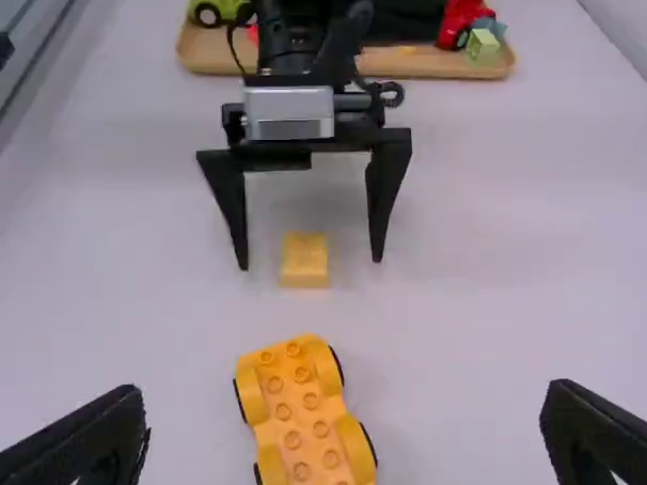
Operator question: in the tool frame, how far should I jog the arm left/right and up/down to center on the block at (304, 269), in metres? The in-plane displacement from the gripper axis to the block at (304, 269) amounts to 0.028 metres to the left and 0.063 metres down.
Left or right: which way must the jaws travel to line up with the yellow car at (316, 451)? That's left.
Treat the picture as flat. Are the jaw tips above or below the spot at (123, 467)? The jaw tips appear above the spot at (123, 467) in the picture.
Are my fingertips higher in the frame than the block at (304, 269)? No.
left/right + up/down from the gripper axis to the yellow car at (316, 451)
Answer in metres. In the gripper frame, pointing the fingers straight at the yellow car at (316, 451) calls for a shift of 0.015 metres to the left and 0.114 metres down.
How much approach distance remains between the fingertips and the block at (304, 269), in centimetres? Roughly 18.4 centimetres.
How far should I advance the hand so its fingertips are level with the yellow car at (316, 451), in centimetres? 7.9 centimetres ahead.
